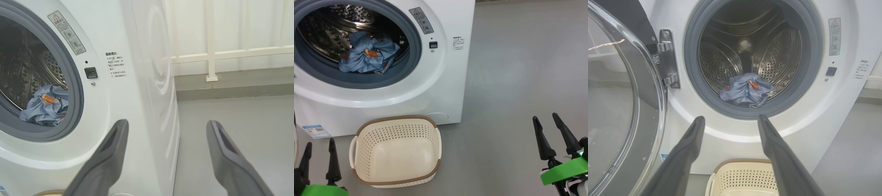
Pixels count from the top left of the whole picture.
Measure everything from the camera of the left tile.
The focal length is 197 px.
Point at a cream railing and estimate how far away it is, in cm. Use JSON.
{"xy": [266, 49], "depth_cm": 115.9}
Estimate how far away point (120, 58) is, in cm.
34.7
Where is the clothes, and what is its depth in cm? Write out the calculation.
Pixel: (44, 109)
Edges: (38, 123), (56, 86)
Span in pixels = √((56 - 38)² + (123 - 86)²) = 41 px
Physical span ≈ 11.4 cm
Depth = focal length × physical span / span in pixels = 197 × 11.4 / 41 = 54.8 cm
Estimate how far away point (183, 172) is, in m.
0.749
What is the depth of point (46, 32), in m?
0.363
